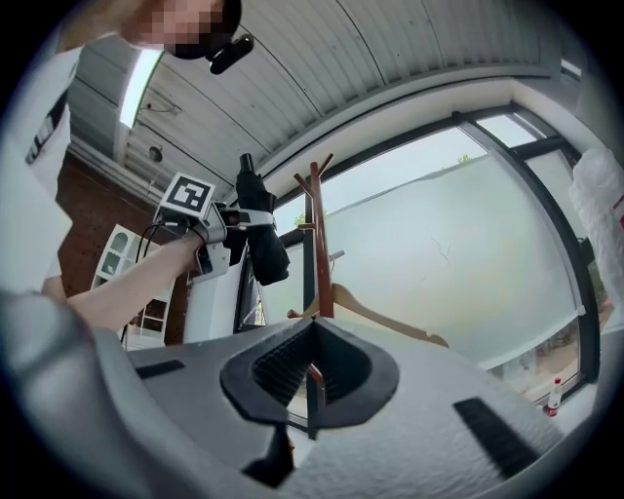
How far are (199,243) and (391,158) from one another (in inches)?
57.96

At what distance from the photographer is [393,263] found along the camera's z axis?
2.612ft

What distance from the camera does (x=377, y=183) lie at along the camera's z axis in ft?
3.577

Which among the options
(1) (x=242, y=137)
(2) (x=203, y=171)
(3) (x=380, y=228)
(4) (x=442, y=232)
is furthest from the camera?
(2) (x=203, y=171)

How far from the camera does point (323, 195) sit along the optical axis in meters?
1.416

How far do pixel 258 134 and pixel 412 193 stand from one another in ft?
5.142

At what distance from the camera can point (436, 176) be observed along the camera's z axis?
2.579ft

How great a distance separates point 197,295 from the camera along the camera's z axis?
4.860 feet

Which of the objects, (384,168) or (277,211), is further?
(277,211)

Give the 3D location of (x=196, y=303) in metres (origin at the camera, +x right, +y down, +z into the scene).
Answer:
(-1.404, 0.688, 1.417)

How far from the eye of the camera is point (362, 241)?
0.970 metres

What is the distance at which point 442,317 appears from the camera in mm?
544

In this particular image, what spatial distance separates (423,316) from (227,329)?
1.537 m

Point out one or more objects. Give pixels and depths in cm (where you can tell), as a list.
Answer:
- stand (318, 244)
- umbrella (262, 234): 25.3 cm

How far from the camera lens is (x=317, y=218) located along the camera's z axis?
1.270 feet

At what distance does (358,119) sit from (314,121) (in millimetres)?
459

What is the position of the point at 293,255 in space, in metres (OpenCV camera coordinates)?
(-0.183, 0.089, 1.330)

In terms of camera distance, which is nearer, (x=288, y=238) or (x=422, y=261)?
(x=422, y=261)
